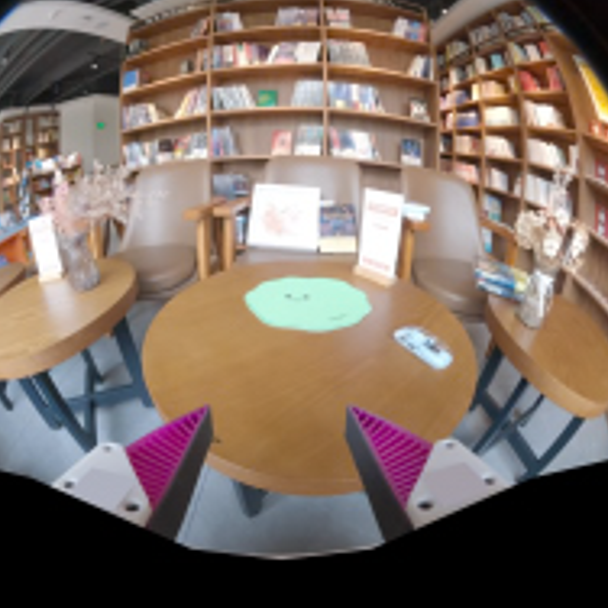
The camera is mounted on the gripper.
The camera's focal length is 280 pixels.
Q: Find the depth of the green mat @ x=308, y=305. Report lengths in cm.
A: About 55.7 centimeters from the camera.
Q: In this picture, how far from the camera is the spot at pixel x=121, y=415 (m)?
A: Roughly 0.814 meters.
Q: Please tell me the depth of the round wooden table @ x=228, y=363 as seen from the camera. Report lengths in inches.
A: 15.7 inches.
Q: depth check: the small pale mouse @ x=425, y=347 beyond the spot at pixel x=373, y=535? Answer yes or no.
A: no
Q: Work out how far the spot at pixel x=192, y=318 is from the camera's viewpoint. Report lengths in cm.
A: 49.4 centimeters, roughly.
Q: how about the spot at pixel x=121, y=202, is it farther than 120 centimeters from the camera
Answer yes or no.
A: no
